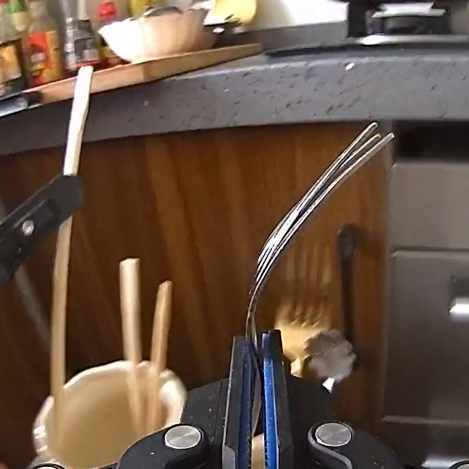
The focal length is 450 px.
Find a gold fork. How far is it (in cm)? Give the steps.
Pixel: (304, 315)
Edge pixels: (277, 310), (329, 310)
Size in pixels = 329 - 277 = 52 px
True size ≈ 5.1 cm
Depth = focal length × true size / size in pixels = 450 × 5.1 / 52 = 44.1 cm
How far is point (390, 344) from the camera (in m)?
0.411
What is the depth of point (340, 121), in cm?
33.2
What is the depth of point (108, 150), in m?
0.415
